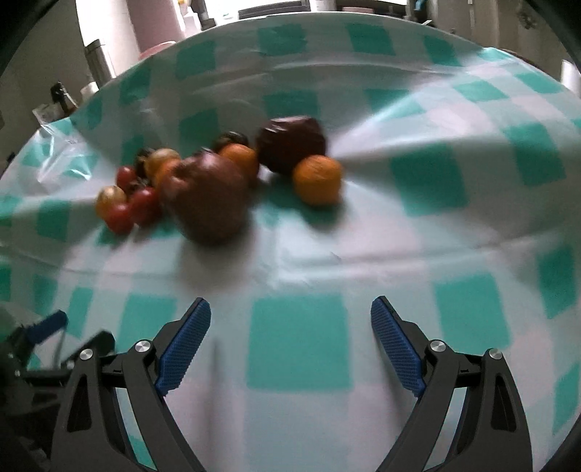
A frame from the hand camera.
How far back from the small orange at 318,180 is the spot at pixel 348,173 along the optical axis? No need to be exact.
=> About 0.04 metres.
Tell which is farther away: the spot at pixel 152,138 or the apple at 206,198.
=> The spot at pixel 152,138.
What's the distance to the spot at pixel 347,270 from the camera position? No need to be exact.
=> About 0.14 metres.
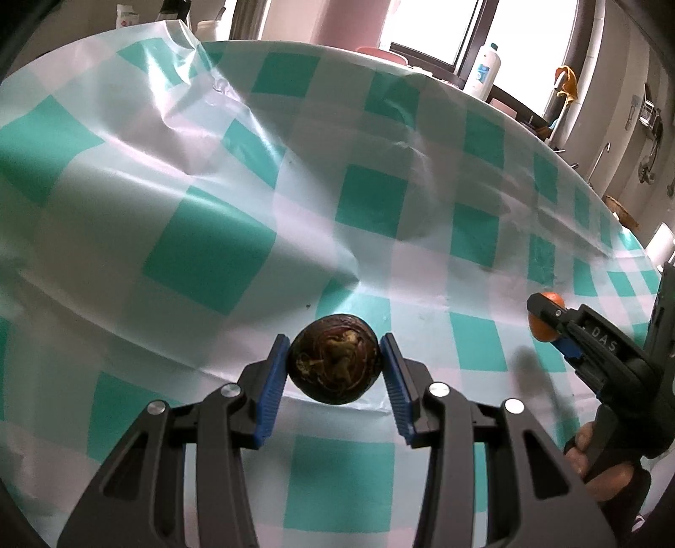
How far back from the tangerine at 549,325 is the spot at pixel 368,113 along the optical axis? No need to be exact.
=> About 0.05 metres.
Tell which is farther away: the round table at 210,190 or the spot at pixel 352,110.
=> The spot at pixel 352,110.
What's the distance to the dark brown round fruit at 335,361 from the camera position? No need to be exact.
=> About 0.10 metres.
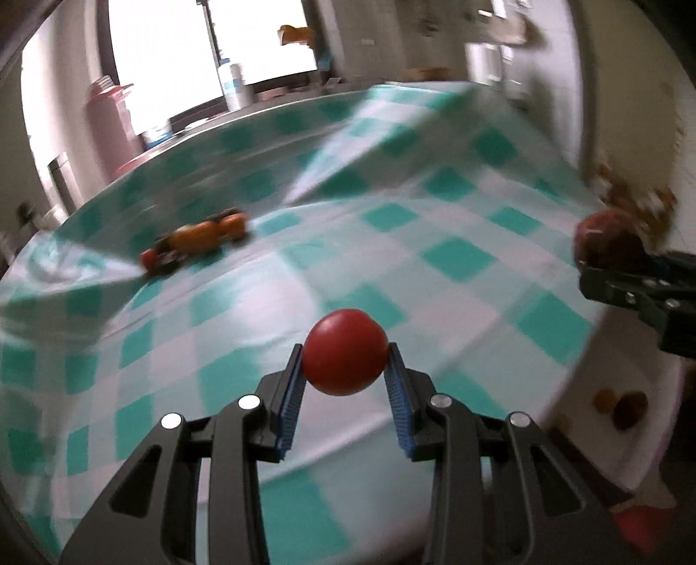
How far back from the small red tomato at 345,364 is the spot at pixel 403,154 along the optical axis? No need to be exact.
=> About 0.26 metres.
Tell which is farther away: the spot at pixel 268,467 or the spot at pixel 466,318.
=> The spot at pixel 466,318.
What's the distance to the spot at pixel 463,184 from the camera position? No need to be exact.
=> About 0.33 metres.
